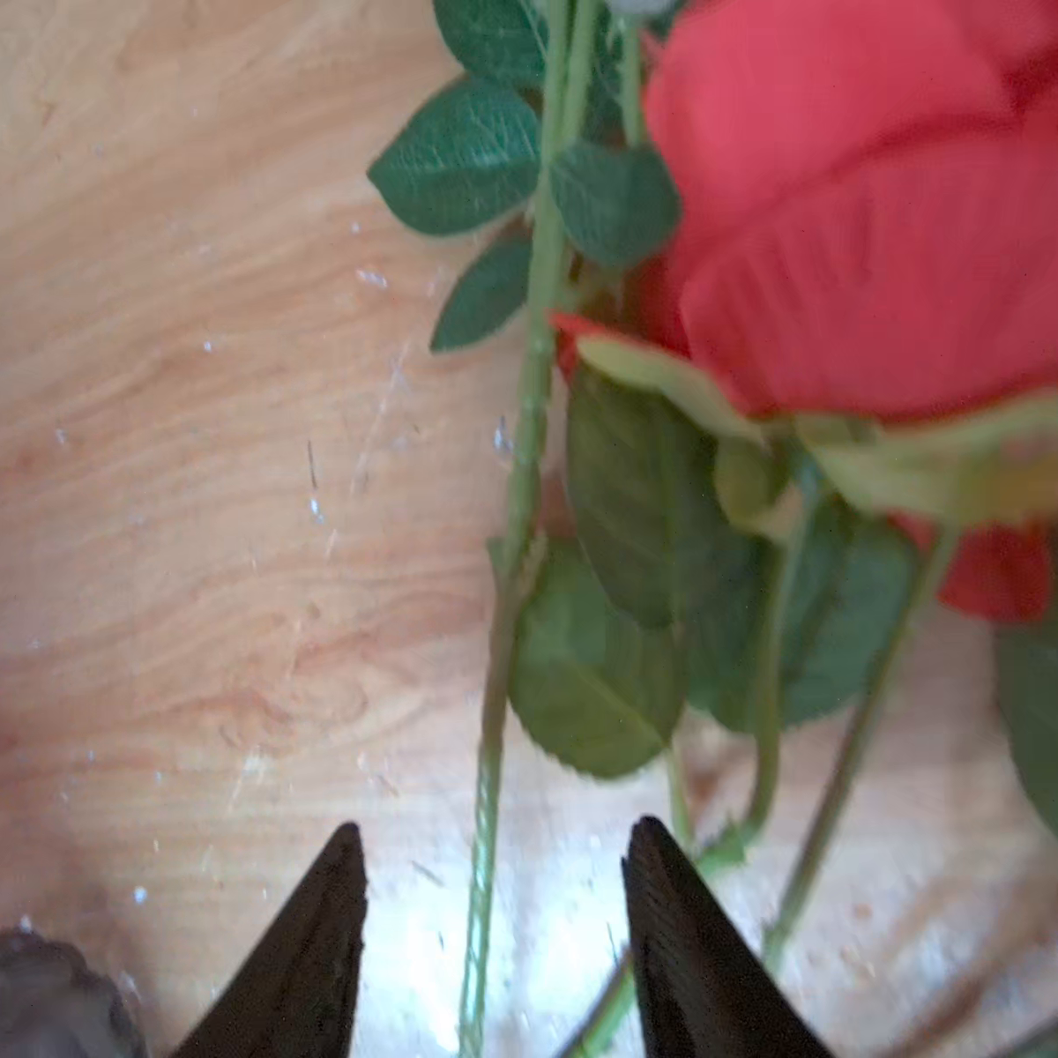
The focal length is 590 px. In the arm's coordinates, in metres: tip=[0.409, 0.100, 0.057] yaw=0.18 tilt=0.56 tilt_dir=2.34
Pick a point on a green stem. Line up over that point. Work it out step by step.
Green stem: at (563, 78)
Spot straight below the gripper: (553, 750)
Offset right in the image ≈ 0.008 m
Offset up in the image ≈ 0.123 m
Image right, in the arm's axes = (cos(yaw), sin(yaw)) = (cos(0.18), sin(0.18)) = (0.984, 0.179)
Image up, in the arm's axes = (-sin(yaw), cos(yaw)) = (-0.179, 0.984)
Move = offset right * image right + offset up * image up = 0.008 * (0.984, 0.179) + 0.123 * (-0.179, 0.984) = (-0.014, 0.122) m
Target = tip + move = (0.409, 0.100) + (-0.014, 0.122) = (0.395, 0.222) m
Distance to move = sqrt((-0.014)^2 + 0.122^2) = 0.123 m
Already lined up (within 0.02 m)? 0.123 >= 0.02, so no
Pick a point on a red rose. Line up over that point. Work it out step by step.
Red rose: at (911, 262)
Spot straight below the gripper: (553, 750)
Offset right in the image ≈ 0.055 m
Offset up in the image ≈ 0.078 m
Image right, in the arm's axes = (cos(yaw), sin(yaw)) = (cos(0.18), sin(0.18)) = (0.984, 0.179)
Image up, in the arm's axes = (-sin(yaw), cos(yaw)) = (-0.179, 0.984)
Move = offset right * image right + offset up * image up = 0.055 * (0.984, 0.179) + 0.078 * (-0.179, 0.984) = (0.040, 0.087) m
Target = tip + move = (0.409, 0.100) + (0.040, 0.087) = (0.449, 0.187) m
Distance to move = sqrt(0.040^2 + 0.087^2) = 0.096 m
Already lined up (within 0.02 m)? 0.096 >= 0.02, so no
